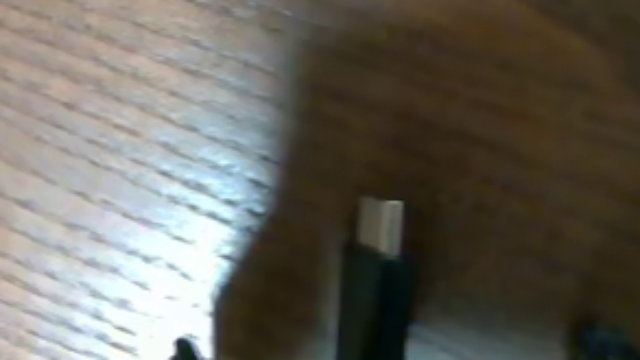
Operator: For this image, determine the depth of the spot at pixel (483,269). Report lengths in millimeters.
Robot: 96 millimeters
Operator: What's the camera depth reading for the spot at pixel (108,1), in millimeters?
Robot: 98 millimeters
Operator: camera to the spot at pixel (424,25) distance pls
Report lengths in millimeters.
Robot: 90 millimeters
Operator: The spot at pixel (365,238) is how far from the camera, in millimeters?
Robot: 97 millimeters
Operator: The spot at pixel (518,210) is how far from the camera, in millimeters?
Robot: 94 millimeters
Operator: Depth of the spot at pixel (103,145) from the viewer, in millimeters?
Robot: 103 millimeters
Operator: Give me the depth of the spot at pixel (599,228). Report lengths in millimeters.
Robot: 92 millimeters
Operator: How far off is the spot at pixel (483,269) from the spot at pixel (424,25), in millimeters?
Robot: 34 millimeters
